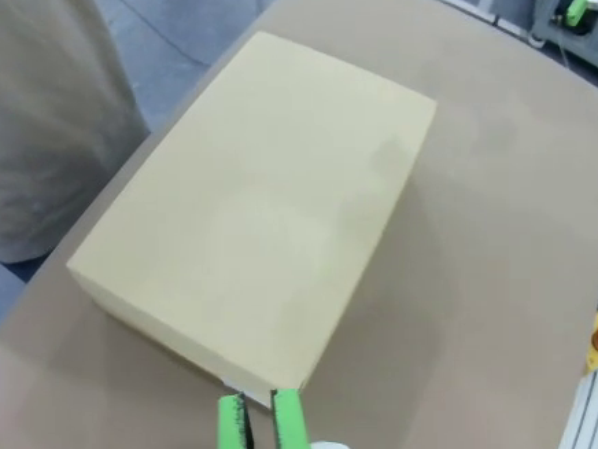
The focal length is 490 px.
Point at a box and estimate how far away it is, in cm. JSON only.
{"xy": [258, 209], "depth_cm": 41.4}
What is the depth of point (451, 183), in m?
0.568
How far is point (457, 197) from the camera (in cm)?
56.1
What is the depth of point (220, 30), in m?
1.827
